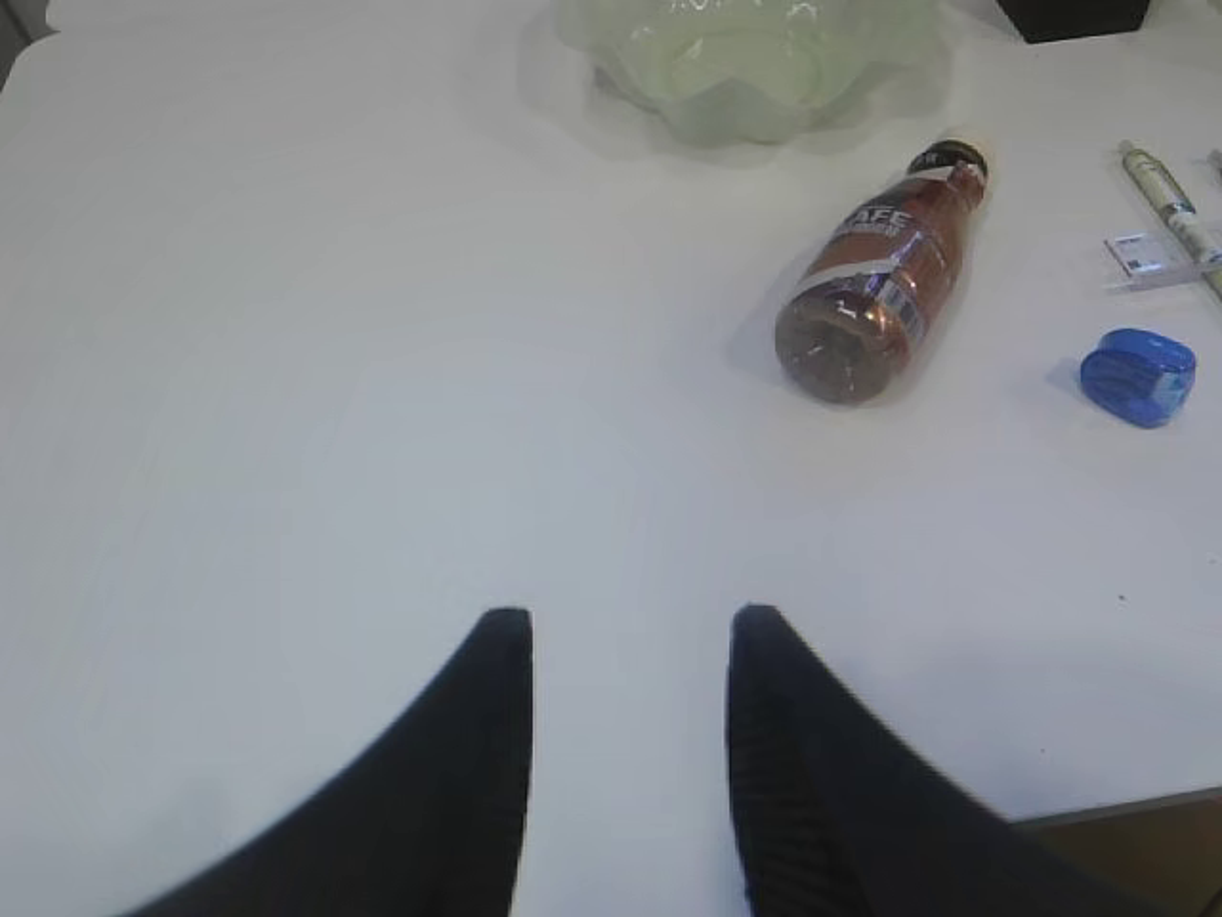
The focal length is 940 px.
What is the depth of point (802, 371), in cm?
41.4
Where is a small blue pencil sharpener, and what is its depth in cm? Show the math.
Pixel: (1138, 377)
Edge pixels: (1117, 414), (1156, 335)
Apparent span = √((1156 - 1117)² + (414 - 335)²) = 88 px
Actual span ≈ 3.7 cm
Depth = focal length × actual span / apparent span = 940 × 3.7 / 88 = 39.5 cm
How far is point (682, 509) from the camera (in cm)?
39.2
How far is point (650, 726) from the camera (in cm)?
33.8
